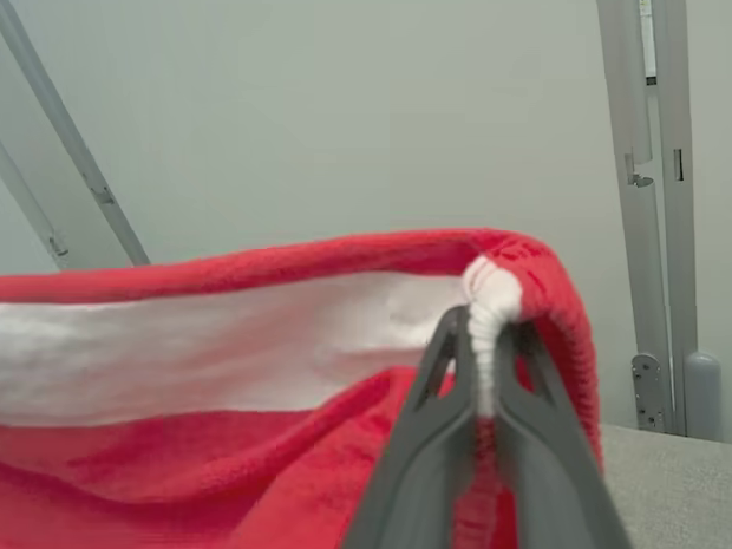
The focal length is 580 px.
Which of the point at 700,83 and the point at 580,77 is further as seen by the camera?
the point at 580,77

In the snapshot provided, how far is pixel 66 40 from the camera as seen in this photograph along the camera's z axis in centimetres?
102.3

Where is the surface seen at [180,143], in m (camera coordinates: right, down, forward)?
(-0.295, -0.212, 0.995)

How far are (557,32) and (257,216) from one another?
578 millimetres

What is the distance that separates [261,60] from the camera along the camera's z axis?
80.0 cm

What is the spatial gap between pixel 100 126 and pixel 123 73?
15.3cm

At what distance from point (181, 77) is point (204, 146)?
0.11 meters

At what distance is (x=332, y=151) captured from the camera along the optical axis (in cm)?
81.3

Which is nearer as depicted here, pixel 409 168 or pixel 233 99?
pixel 409 168

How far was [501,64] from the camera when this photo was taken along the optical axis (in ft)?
1.98

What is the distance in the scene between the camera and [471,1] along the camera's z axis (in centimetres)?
58.9

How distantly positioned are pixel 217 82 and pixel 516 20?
1.536 feet

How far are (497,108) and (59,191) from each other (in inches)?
34.58

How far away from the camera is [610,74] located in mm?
543

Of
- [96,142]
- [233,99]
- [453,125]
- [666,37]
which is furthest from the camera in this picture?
[96,142]

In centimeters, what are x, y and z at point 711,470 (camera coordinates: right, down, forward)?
(24.8, 14.3, 38.4)

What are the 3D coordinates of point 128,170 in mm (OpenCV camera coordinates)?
(-423, -188, 1126)

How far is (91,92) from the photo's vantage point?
1.06m

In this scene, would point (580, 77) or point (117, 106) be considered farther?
point (117, 106)

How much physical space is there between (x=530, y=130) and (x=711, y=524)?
430mm

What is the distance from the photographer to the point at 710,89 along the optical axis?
49.8 centimetres

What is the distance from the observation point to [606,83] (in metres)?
0.55

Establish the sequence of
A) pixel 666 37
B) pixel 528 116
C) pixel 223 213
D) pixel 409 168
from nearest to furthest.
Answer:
1. pixel 666 37
2. pixel 528 116
3. pixel 409 168
4. pixel 223 213
